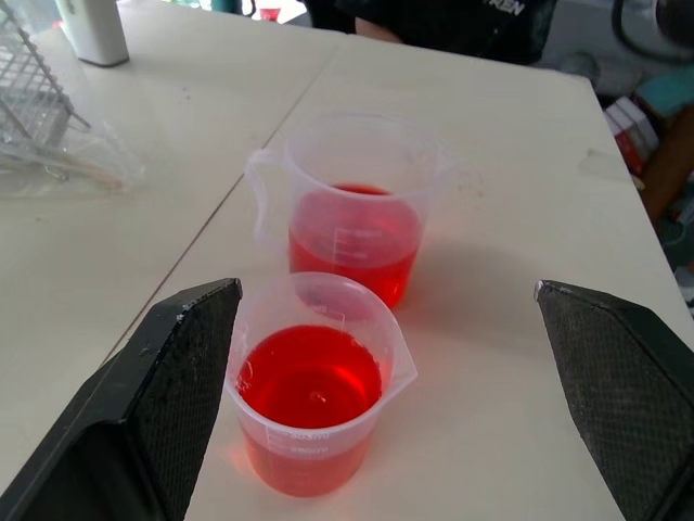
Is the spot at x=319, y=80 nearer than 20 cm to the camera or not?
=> No
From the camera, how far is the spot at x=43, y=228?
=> 31.9 cm
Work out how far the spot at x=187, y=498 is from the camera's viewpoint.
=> 7.0 cm
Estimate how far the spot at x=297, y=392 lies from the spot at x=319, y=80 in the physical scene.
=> 44.8 cm
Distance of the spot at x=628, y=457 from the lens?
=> 6.9 cm
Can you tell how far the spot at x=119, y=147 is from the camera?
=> 39.6 cm
